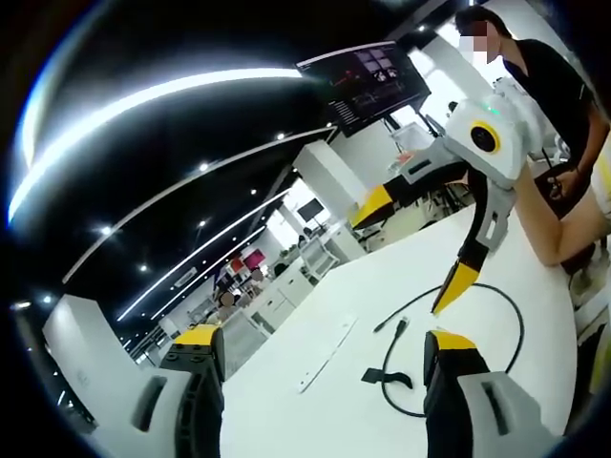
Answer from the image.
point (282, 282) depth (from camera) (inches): 100.1
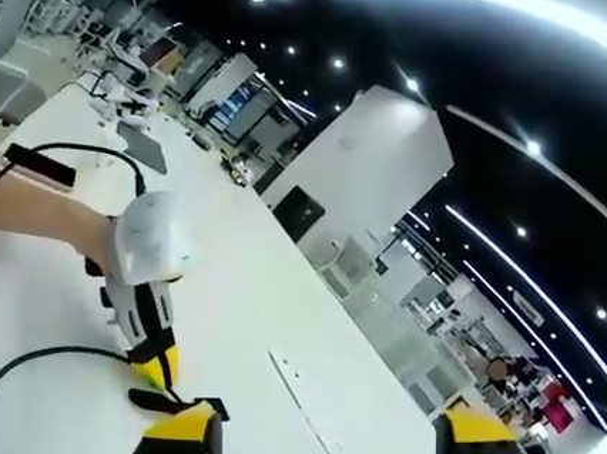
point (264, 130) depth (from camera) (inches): 188.0
